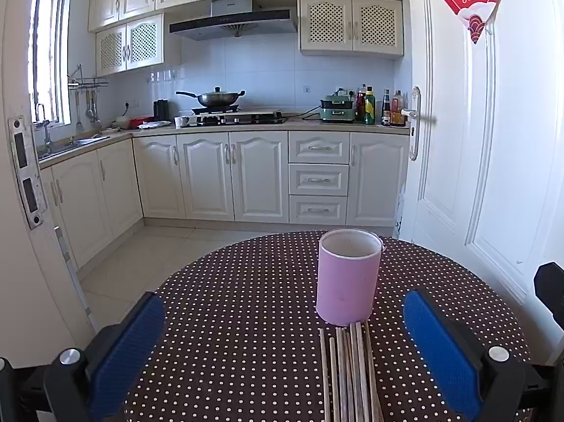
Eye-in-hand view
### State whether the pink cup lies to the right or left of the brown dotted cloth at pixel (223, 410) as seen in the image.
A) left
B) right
B

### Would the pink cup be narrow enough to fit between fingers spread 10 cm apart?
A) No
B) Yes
B

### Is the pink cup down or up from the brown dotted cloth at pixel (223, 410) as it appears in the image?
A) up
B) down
A

